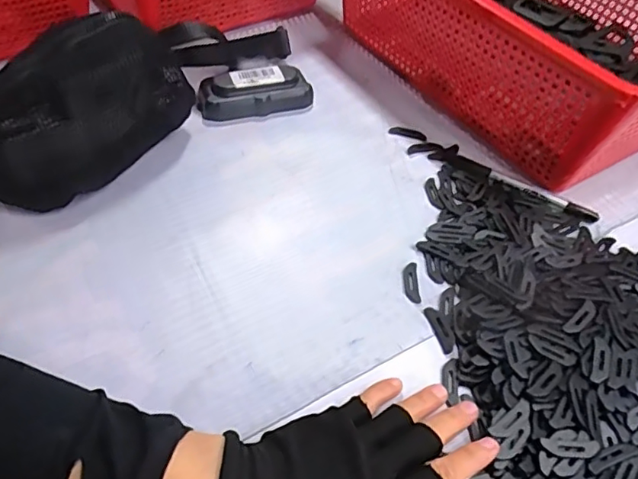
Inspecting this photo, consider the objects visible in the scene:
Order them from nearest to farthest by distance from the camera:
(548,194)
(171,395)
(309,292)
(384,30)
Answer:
(171,395) < (309,292) < (548,194) < (384,30)

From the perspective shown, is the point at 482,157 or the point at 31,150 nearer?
the point at 31,150

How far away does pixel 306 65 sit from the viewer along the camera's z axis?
0.60 m

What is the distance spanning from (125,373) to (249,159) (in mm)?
225

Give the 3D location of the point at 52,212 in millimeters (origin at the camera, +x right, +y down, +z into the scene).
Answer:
(-209, -21, 415)

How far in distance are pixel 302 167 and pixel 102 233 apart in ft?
0.60

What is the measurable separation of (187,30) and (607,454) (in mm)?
467

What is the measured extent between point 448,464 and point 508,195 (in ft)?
0.84

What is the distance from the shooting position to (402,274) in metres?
0.42

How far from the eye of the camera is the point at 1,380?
28.3 cm

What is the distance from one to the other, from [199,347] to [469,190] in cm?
27.0

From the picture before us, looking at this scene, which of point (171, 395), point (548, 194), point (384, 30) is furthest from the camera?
point (384, 30)

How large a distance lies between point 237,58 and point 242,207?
0.683 feet

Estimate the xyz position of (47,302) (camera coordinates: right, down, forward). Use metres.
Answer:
(-0.187, 0.044, 0.365)

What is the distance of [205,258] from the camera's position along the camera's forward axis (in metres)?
0.41

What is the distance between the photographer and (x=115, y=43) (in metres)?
0.42

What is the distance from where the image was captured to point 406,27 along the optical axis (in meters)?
0.59

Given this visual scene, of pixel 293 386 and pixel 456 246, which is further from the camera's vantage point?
pixel 456 246

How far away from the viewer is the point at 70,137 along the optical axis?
420 millimetres

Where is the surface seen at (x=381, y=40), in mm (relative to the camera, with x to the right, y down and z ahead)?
(70, -225, 626)

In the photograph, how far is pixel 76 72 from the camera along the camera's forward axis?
39.9 centimetres

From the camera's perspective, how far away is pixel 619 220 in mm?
496
